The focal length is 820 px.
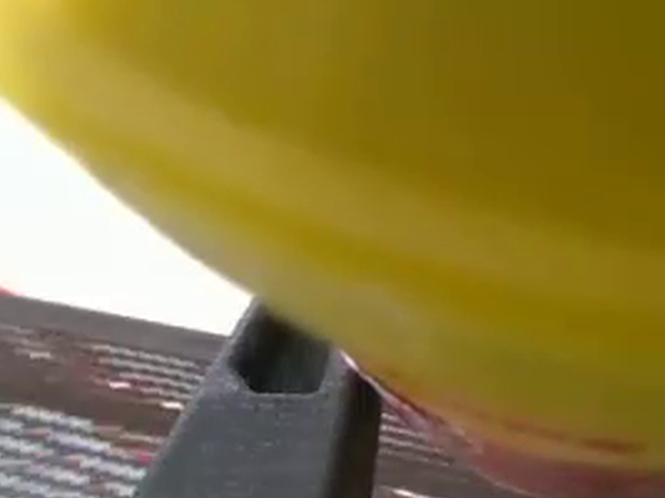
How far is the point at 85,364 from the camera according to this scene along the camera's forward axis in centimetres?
52.6

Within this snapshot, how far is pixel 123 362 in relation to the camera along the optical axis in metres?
0.51

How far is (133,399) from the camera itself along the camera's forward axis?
530 mm

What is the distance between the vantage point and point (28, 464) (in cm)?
56.5

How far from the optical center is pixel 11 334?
533mm

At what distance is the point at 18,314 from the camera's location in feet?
1.70
